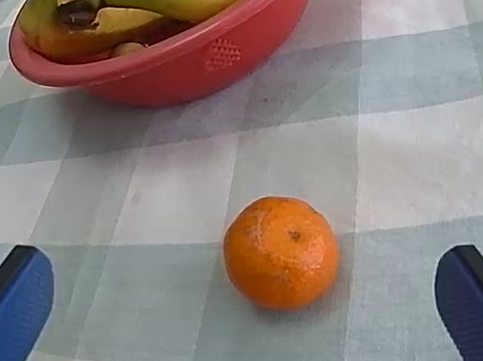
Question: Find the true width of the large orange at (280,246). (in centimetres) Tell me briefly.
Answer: The real-world width of the large orange at (280,246) is close to 3.6 cm.

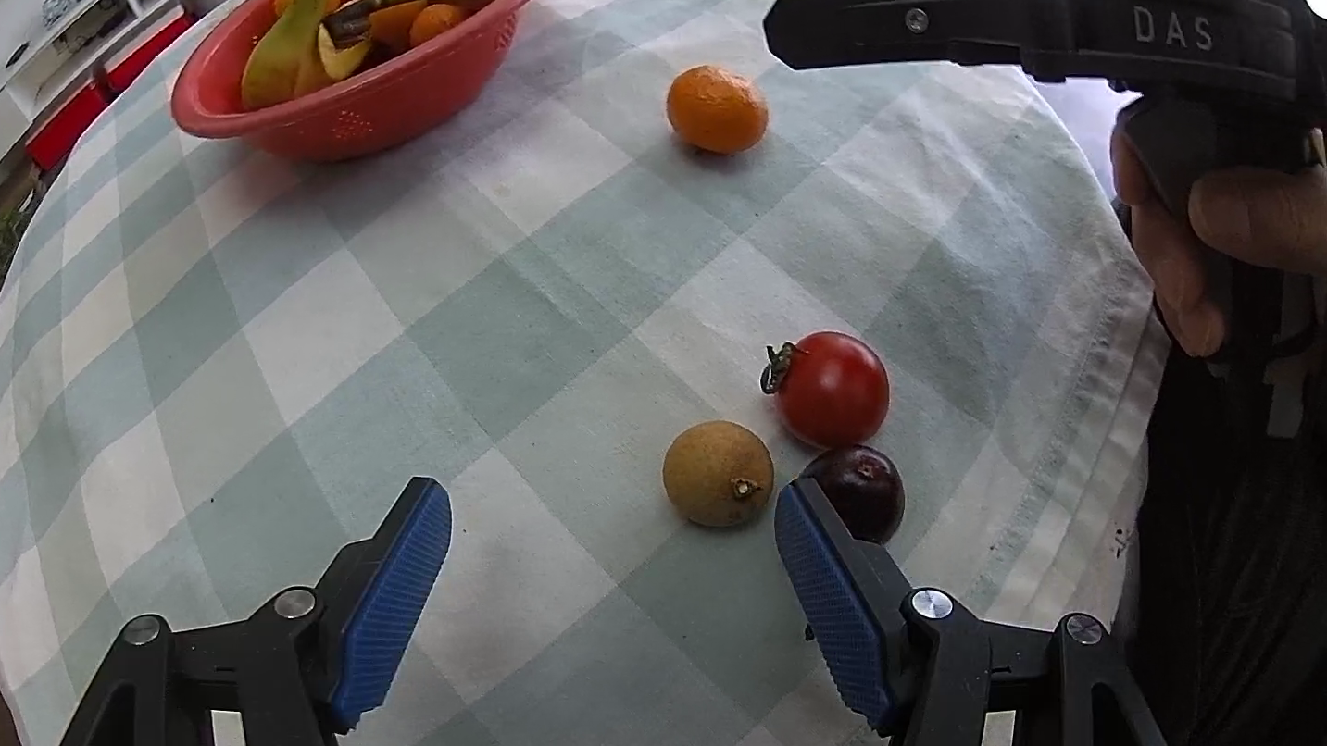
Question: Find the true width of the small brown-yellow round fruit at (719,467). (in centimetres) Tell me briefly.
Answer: The real-world width of the small brown-yellow round fruit at (719,467) is close to 2.7 cm.

